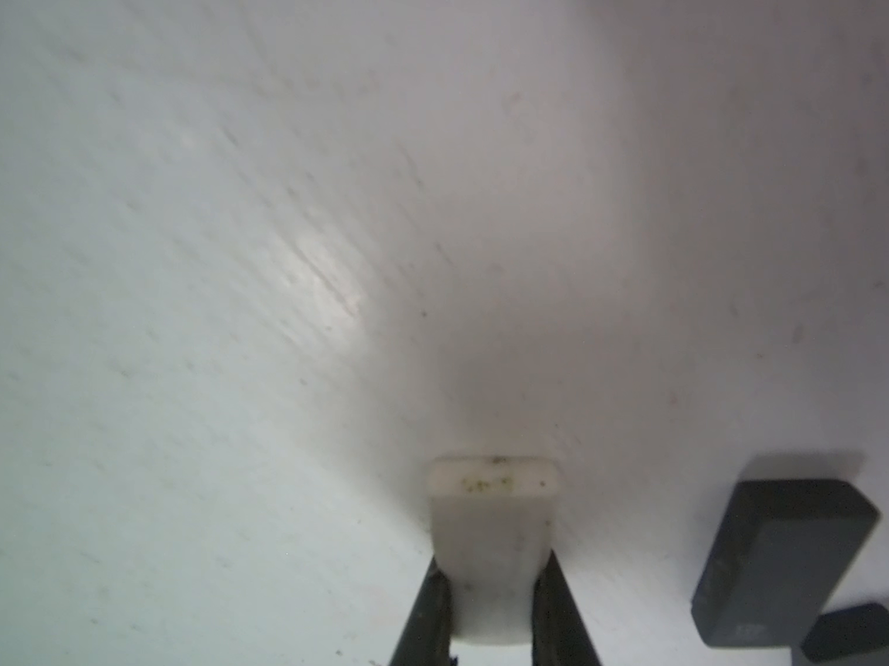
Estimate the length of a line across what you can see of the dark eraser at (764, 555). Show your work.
Actual size: about 2.7 cm
Opposite edges: (719, 528), (829, 595)
Apparent size = sqrt((829 - 719)^2 + (595 - 528)^2) = 129 px
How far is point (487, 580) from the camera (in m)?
0.081
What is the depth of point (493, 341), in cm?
6.5
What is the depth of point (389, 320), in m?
0.063
